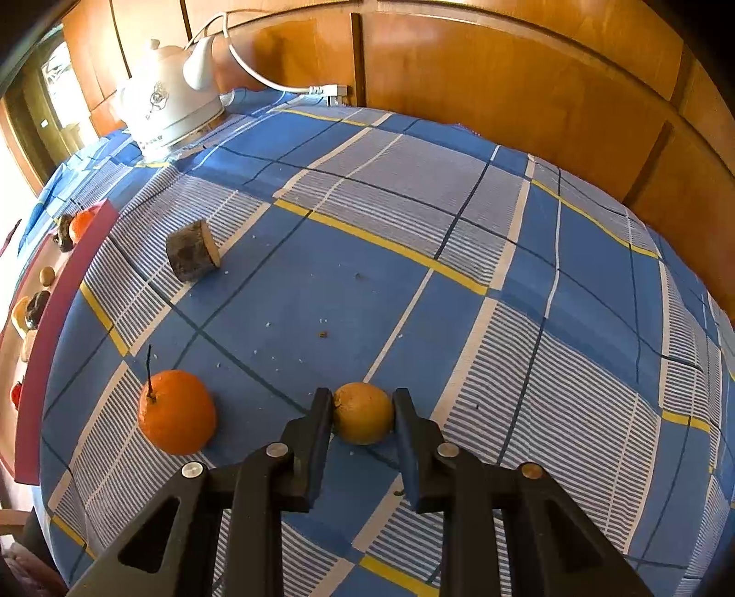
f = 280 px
Operator: Checking: how far is the spot at pixel 380,411 from my camera right now?
1) 11 cm
2) 5 cm
Robot: 1) 11 cm
Operator: Work out which of the spot at pixel 370,108 and the spot at pixel 203,460 is closer to the camera.
1) the spot at pixel 370,108
2) the spot at pixel 203,460
Robot: 2) the spot at pixel 203,460
Operator: For this image, determine the depth of the spot at pixel 329,97.
1) 42 cm
2) 30 cm
Robot: 2) 30 cm
